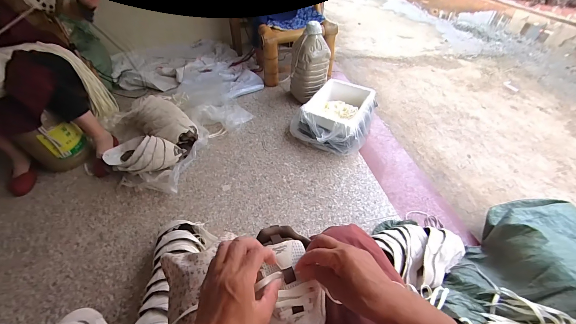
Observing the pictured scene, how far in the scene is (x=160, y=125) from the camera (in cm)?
113.7

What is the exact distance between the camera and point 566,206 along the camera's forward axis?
0.756 meters

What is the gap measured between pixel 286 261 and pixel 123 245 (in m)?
0.758

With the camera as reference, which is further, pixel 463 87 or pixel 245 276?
pixel 463 87

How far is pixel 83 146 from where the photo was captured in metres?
1.093

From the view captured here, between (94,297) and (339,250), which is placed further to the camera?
(94,297)

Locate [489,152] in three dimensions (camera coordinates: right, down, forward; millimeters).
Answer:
(1064, -49, 1314)

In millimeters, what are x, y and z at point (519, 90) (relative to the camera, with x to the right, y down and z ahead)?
(1769, -548, 1907)

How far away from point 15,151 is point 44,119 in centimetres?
19.6

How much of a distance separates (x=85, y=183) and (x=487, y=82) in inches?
103.32

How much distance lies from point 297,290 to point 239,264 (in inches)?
3.92

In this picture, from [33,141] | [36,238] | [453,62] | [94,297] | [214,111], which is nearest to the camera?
[94,297]

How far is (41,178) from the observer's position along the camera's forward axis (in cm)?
102.4

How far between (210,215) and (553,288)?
0.976 m

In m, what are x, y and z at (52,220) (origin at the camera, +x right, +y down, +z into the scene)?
(-0.849, 0.212, 0.900)

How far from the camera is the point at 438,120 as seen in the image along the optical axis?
4.890ft

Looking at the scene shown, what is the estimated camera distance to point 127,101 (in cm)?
143.9

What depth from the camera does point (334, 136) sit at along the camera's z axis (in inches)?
41.74

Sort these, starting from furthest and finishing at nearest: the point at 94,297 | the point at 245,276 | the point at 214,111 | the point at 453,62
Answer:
the point at 453,62 > the point at 214,111 > the point at 94,297 > the point at 245,276

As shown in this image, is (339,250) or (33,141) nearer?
(339,250)

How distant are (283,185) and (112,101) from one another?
38.40 inches

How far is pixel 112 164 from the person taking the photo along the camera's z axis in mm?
1025

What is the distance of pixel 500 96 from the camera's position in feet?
5.821
